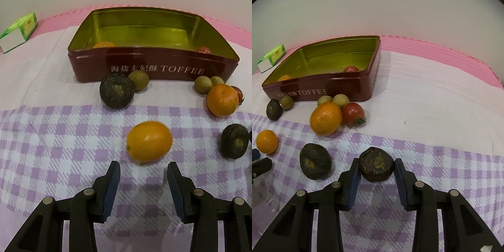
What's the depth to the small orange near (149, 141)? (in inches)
The camera is 4.3 inches from the small orange near (149, 141).
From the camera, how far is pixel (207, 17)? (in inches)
Estimated at 12.4 inches.
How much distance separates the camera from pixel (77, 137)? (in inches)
Close to 5.7 inches.
